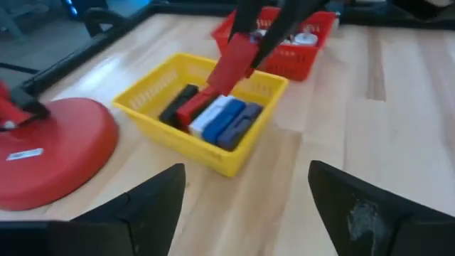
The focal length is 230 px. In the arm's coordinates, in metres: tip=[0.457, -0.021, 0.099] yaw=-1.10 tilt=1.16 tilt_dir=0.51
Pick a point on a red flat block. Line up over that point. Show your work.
Red flat block: pixel (229, 62)
Spot straight below the gripper: (253, 249)
Gap right in the image ~ -0.009 m
Gap up in the image ~ 0.068 m
Image right, in the arm's axes = (cos(yaw), sin(yaw)) = (cos(-1.10), sin(-1.10)) = (0.454, -0.891)
Image up, in the arm's axes = (-sin(yaw), cos(yaw)) = (0.891, 0.454)
Move = gap right * image right + gap up * image up = -0.009 * (0.454, -0.891) + 0.068 * (0.891, 0.454) = (0.057, 0.039) m
Goal = tip + move = (0.457, -0.021) + (0.057, 0.039) = (0.514, 0.018) m
Length of the move = sqrt(0.057**2 + 0.039**2) = 0.069 m
Lined up before the move (within 0.02 m)? 0.069 >= 0.02, so no
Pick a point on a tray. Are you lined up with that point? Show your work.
Tray: pixel (264, 89)
Spot straight below the gripper: (253, 249)
Gap right in the image ~ 0.023 m
Gap up in the image ~ 0.146 m
Image right, in the arm's axes = (cos(yaw), sin(yaw)) = (cos(-1.10), sin(-1.10)) = (0.454, -0.891)
Image up, in the arm's axes = (-sin(yaw), cos(yaw)) = (0.891, 0.454)
Move = gap right * image right + gap up * image up = 0.023 * (0.454, -0.891) + 0.146 * (0.891, 0.454) = (0.141, 0.046) m
Goal = tip + move = (0.457, -0.021) + (0.141, 0.046) = (0.598, 0.025) m
Length of the move = sqrt(0.141**2 + 0.046**2) = 0.148 m
Lined up (within 0.02 m)? 0.148 >= 0.02, so no
